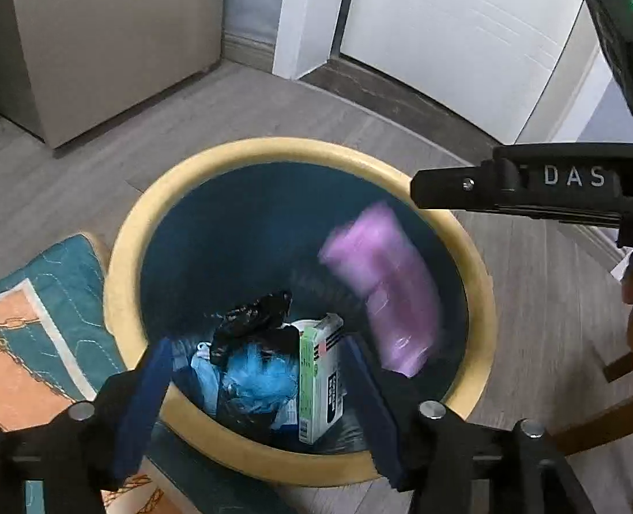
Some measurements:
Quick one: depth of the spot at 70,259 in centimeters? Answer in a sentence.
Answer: The range from the camera to the spot at 70,259 is 21.3 cm.
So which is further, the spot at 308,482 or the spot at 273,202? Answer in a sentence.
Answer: Looking at the spot at 308,482 and the spot at 273,202, the one further back is the spot at 273,202.
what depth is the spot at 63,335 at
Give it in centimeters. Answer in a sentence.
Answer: Seen from the camera, the spot at 63,335 lies at a depth of 17.4 cm.
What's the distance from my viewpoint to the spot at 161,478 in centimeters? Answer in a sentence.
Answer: The distance from the camera to the spot at 161,478 is 14.7 cm.
